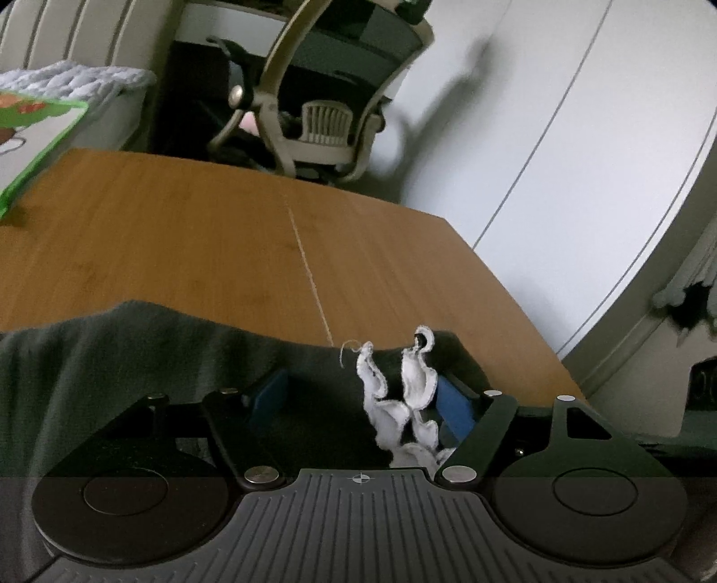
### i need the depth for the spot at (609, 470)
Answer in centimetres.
5.0

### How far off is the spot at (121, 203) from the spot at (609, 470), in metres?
0.324

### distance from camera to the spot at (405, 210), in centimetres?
45.2

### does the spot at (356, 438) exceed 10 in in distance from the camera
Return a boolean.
False

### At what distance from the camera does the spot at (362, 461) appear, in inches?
5.6

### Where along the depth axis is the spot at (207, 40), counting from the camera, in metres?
0.619

